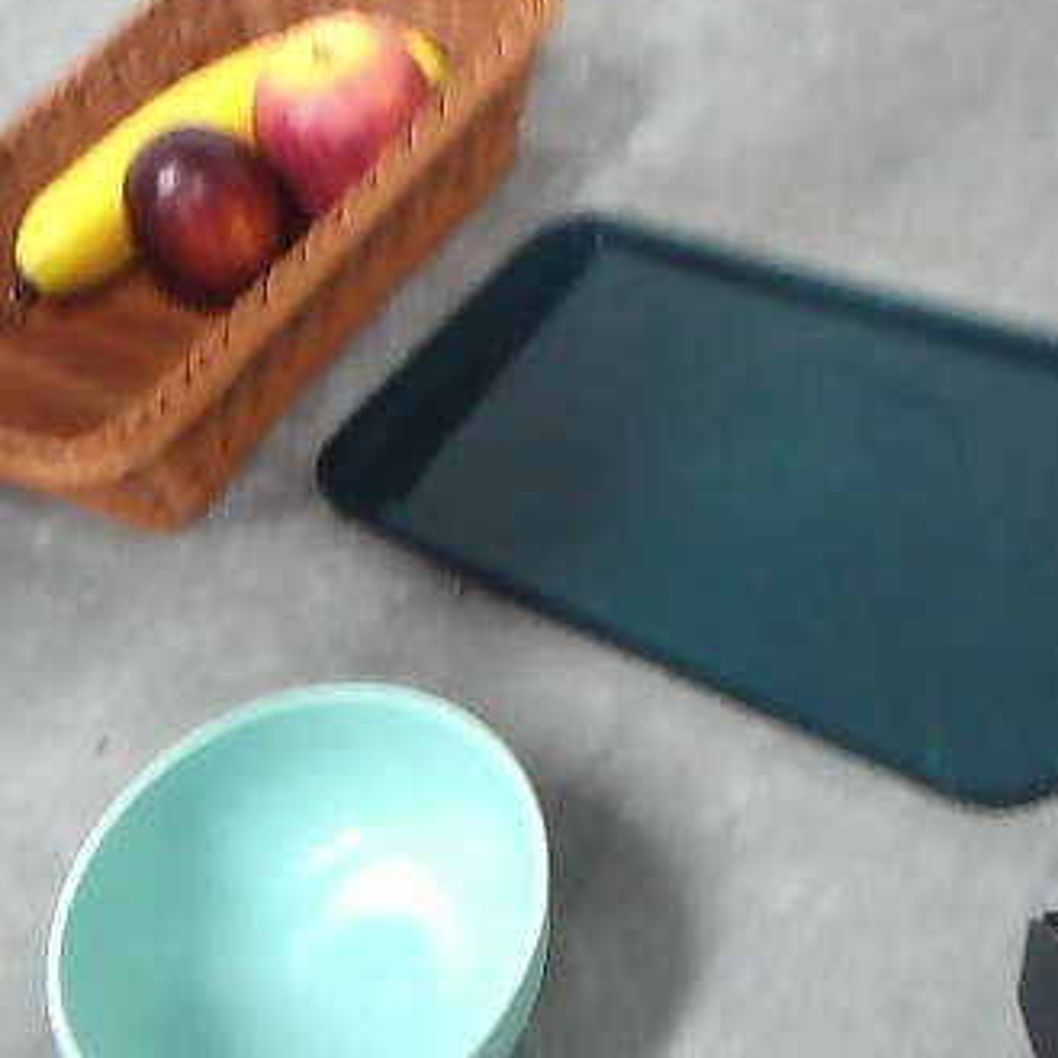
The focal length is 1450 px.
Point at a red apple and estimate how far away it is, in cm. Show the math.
Position in the image: (339, 88)
Edge pixels: (270, 160), (400, 30)
Apparent size = sqrt((400 - 270)^2 + (160 - 30)^2) = 184 px
Real size ≈ 6.7 cm
Distance = focal length * real size / apparent size = 1450 * 6.7 / 184 = 52.8 cm
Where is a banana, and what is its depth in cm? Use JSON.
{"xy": [72, 242], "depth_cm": 55.3}
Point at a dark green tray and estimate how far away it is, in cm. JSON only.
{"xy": [918, 525], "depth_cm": 42.3}
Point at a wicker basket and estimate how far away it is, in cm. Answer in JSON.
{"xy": [136, 419], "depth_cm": 44.5}
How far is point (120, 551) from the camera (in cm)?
50.4
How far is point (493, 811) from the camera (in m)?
0.35
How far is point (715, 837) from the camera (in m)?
0.38
